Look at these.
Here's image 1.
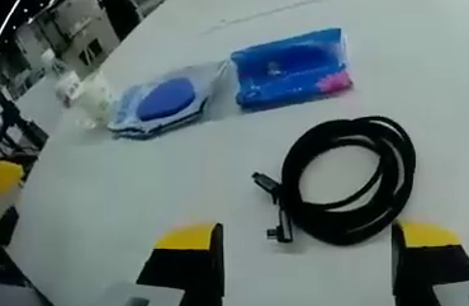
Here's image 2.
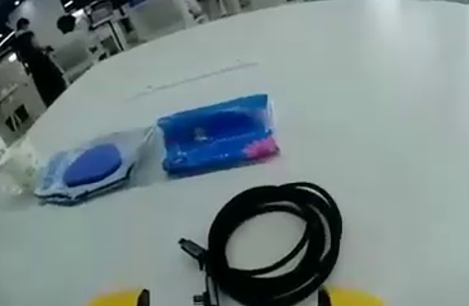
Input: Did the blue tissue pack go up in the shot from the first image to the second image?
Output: No.
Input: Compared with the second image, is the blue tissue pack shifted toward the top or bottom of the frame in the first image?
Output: Top.
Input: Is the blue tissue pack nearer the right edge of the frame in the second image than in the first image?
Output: No.
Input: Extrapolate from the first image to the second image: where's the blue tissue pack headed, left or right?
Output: Left.
